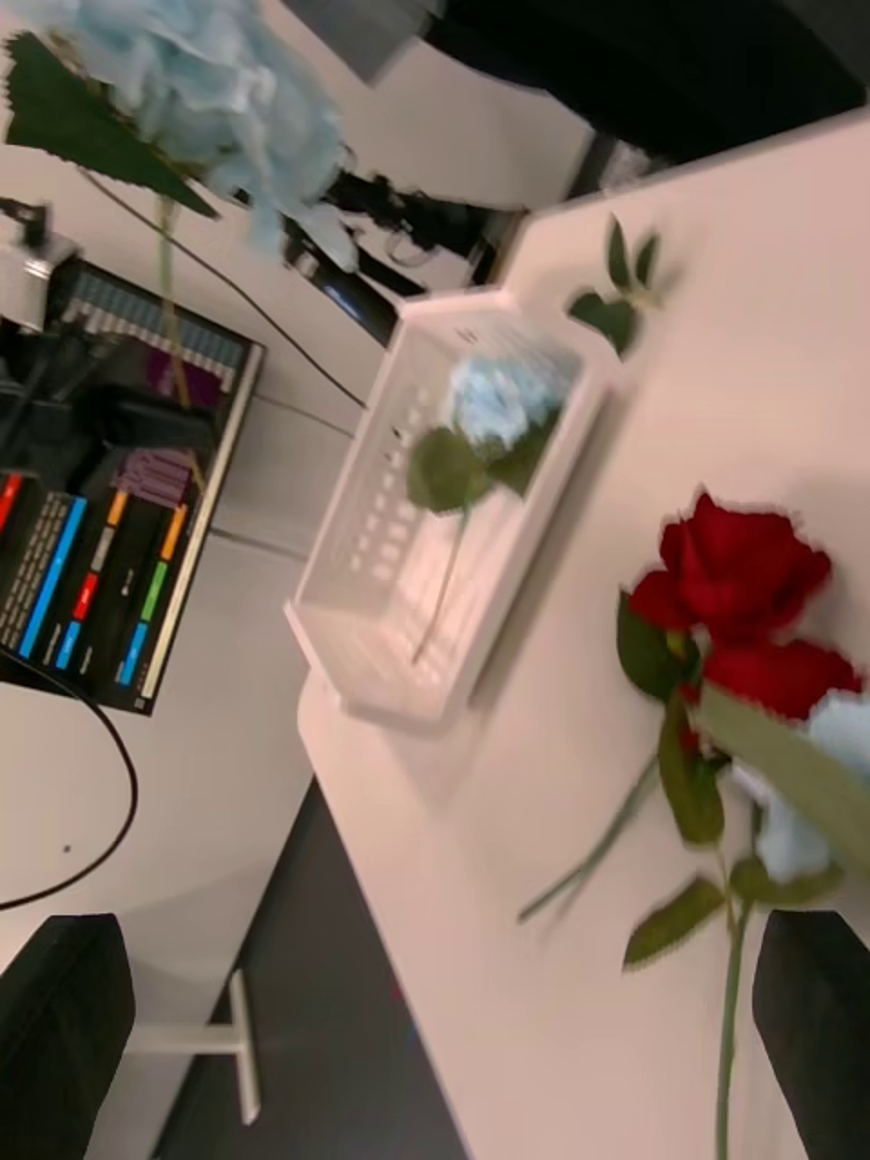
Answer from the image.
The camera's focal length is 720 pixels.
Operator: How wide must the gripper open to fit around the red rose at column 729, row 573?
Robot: Measured across, the red rose at column 729, row 573 comes to 3.1 inches.
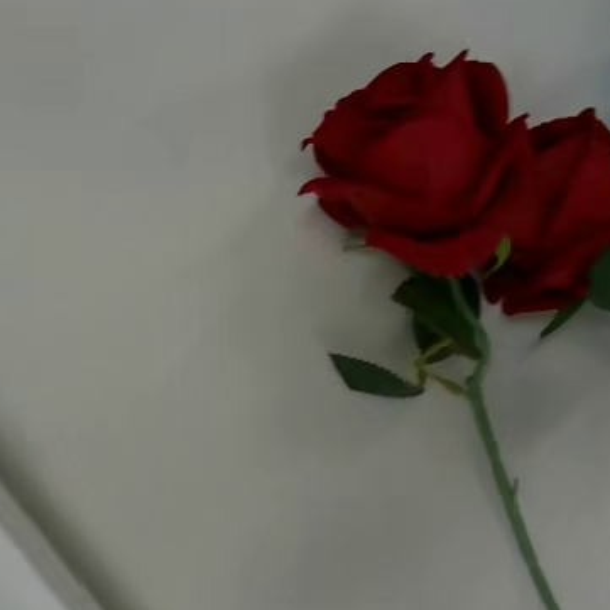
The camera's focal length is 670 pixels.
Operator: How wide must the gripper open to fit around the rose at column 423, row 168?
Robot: Measured across, the rose at column 423, row 168 comes to 3.1 inches.
